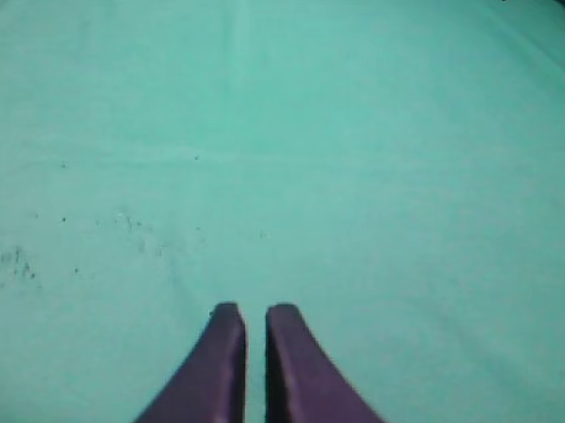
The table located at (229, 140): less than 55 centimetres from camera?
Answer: yes
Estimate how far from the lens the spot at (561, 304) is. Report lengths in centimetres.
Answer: 30.6 centimetres
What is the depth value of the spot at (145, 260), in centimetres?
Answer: 32.6 centimetres
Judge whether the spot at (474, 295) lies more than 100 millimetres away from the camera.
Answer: yes
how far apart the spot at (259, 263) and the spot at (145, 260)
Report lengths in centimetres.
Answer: 6.1 centimetres
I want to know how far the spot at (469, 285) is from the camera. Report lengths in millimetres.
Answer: 315 millimetres
